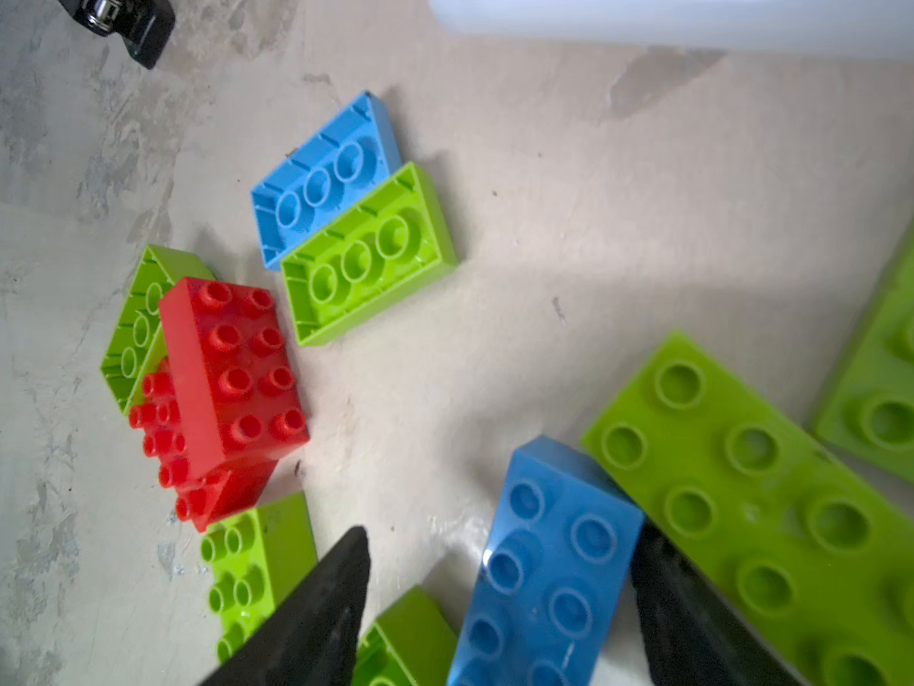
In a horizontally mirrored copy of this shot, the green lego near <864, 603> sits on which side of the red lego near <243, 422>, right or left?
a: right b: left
b
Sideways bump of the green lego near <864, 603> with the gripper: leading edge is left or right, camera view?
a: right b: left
a
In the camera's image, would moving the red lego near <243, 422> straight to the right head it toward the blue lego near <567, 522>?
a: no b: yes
b
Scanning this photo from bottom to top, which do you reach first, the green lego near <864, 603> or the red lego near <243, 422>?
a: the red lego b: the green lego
b
